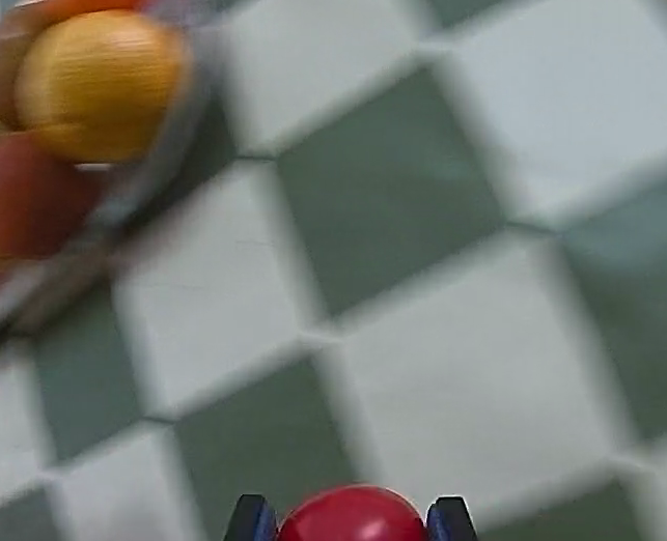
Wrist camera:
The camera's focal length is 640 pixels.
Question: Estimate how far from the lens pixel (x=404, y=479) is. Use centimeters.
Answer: 19.4 centimeters.

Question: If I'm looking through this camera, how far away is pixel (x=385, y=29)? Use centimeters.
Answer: 22.7 centimeters.

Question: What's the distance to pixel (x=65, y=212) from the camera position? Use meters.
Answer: 0.244 meters.

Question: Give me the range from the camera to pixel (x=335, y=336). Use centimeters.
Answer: 21.5 centimeters.

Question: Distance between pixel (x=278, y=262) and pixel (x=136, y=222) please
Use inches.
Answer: 3.1 inches.

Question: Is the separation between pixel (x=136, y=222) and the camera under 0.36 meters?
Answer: Yes.

